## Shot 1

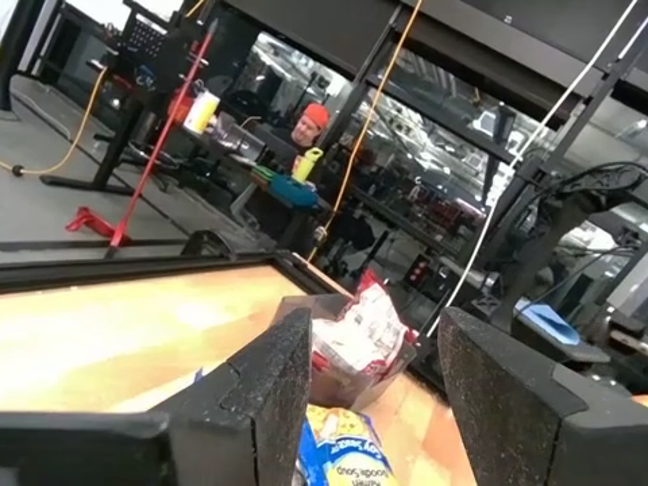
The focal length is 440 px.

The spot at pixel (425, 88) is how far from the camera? around 3.17 m
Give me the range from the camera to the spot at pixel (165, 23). around 2.19 m
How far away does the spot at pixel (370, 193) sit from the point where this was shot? around 3.43 m
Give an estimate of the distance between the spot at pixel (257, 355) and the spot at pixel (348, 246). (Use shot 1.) around 3.44 m
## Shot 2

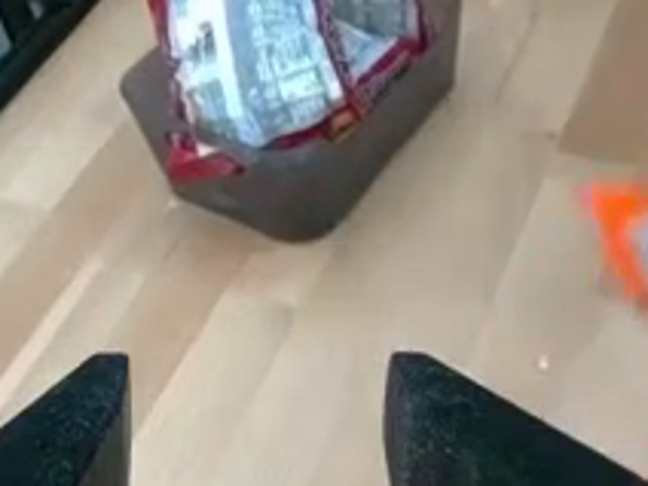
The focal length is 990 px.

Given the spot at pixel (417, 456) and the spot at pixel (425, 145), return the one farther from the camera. the spot at pixel (425, 145)
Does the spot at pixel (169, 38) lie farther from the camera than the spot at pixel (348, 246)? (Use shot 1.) no
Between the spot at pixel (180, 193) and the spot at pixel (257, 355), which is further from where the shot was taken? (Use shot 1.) the spot at pixel (180, 193)
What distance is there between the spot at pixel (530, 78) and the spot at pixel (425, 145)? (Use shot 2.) around 0.09 m
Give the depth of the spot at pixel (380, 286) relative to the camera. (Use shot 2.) around 0.56 m
